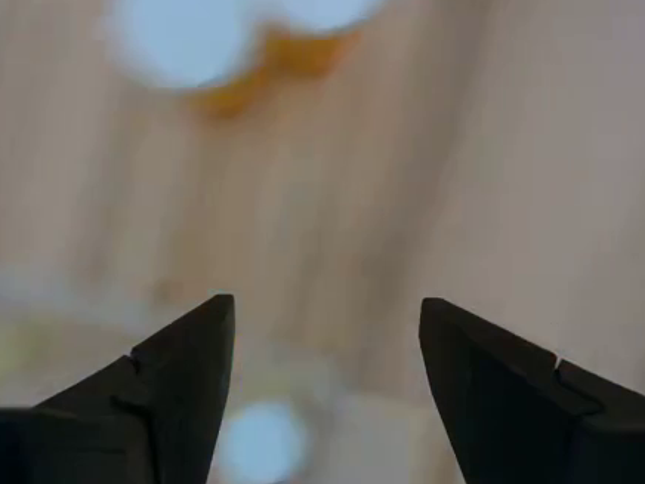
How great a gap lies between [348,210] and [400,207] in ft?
0.077

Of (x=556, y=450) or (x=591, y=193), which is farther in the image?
(x=591, y=193)

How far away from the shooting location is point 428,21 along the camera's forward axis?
0.215m

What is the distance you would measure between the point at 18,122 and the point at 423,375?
21.5 cm

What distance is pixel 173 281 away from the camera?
8.33 inches

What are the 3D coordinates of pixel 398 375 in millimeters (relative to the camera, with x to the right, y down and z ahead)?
(35, 62, 225)

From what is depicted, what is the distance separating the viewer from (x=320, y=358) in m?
0.221

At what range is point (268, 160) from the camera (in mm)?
212

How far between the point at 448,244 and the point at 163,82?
5.56 inches

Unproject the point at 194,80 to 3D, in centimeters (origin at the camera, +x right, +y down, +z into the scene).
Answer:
(-4.0, -5.1, 14.8)

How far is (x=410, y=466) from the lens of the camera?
228 millimetres

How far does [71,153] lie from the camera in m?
0.203

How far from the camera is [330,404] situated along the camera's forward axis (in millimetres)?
222

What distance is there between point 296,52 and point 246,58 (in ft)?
0.175

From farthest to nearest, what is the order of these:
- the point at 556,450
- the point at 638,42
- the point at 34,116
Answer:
the point at 638,42 > the point at 34,116 > the point at 556,450

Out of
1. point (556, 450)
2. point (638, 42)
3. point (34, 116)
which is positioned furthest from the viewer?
point (638, 42)

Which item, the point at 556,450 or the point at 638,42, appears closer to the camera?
the point at 556,450

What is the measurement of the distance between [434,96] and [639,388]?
17.0 centimetres

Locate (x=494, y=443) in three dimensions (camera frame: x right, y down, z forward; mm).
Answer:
(28, 32, 79)

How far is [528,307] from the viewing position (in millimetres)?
228

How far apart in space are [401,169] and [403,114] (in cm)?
2.4

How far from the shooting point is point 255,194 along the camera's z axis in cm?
21.3
